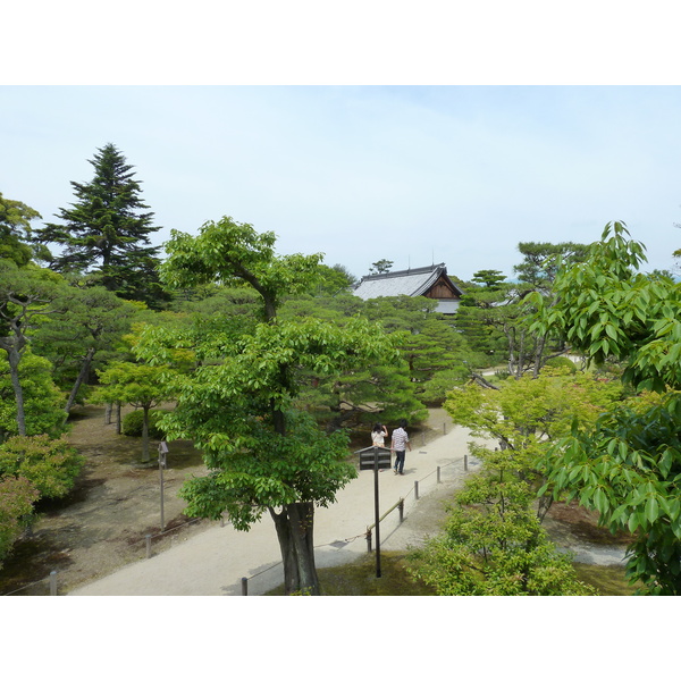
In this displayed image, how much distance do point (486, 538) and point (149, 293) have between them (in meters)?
19.4

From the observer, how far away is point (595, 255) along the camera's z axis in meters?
2.62

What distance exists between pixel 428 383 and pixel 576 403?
581 cm

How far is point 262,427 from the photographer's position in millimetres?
5340

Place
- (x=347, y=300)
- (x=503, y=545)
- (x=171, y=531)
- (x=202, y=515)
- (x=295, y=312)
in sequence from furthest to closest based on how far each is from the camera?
(x=347, y=300)
(x=295, y=312)
(x=171, y=531)
(x=202, y=515)
(x=503, y=545)

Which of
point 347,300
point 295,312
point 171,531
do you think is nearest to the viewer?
point 171,531

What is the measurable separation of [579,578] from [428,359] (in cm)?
912

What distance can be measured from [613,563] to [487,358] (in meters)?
8.53

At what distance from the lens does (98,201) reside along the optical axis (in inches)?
733

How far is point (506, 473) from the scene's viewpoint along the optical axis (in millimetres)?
6215

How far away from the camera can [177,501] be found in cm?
938

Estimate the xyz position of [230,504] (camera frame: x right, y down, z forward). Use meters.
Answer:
(-1.29, 1.93, 4.85)

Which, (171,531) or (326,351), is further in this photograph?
(171,531)

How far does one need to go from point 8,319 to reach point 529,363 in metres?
15.0

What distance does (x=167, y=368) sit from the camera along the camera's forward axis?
37.1ft

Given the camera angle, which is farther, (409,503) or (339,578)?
(409,503)

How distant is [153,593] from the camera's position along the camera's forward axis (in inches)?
243

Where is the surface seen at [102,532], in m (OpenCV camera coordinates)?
(-4.68, 3.78, 8.10)

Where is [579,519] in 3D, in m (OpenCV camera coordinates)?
(4.97, 3.72, 8.57)

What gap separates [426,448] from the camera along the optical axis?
12.5 metres

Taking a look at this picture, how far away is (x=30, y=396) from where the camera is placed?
9023 mm

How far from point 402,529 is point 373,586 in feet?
6.27

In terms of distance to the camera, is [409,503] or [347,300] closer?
[409,503]
